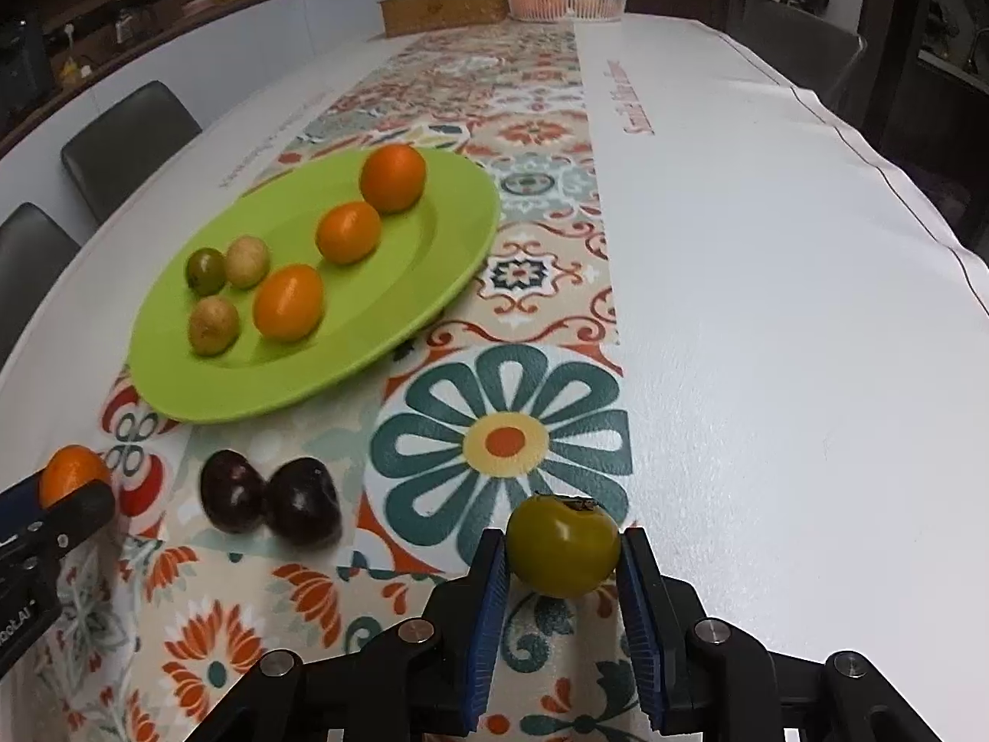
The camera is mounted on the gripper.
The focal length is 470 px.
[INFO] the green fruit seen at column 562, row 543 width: 2.8 centimetres
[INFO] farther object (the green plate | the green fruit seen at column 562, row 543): the green plate
